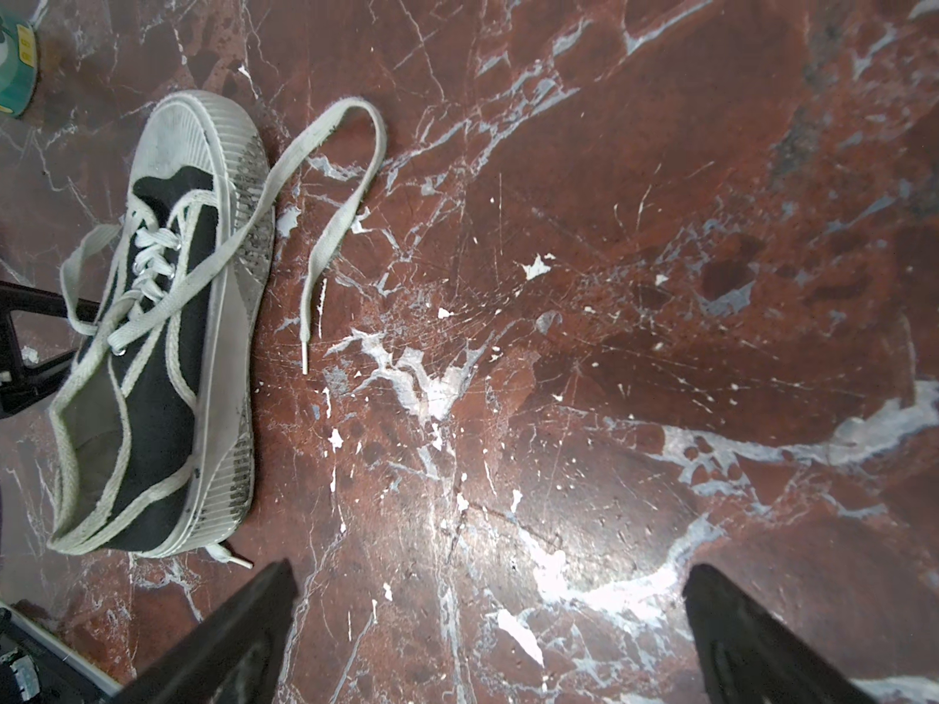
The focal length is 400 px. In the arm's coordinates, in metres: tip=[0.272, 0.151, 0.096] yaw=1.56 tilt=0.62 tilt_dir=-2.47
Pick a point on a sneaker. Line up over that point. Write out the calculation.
Sneaker: pixel (152, 406)
Going straight down, the gripper lands at: (563, 476)
Offset right in the image ≈ -0.193 m
Offset up in the image ≈ 0.028 m
Image right, in the arm's axes = (cos(yaw), sin(yaw)) = (cos(1.56), sin(1.56)) = (0.011, 1.000)
Image up, in the arm's axes = (-sin(yaw), cos(yaw)) = (-1.000, 0.011)
Move = offset right · image right + offset up · image up = -0.193 · (0.011, 1.000) + 0.028 · (-1.000, 0.011) = (-0.030, -0.193) m
Goal = tip + move = (0.272, 0.151) + (-0.030, -0.193) = (0.242, -0.042) m
Distance to move = √((-0.030)² + (-0.193)²) = 0.195 m
Lined up before the move (within 0.02 m)? 0.195 ≥ 0.02, so no
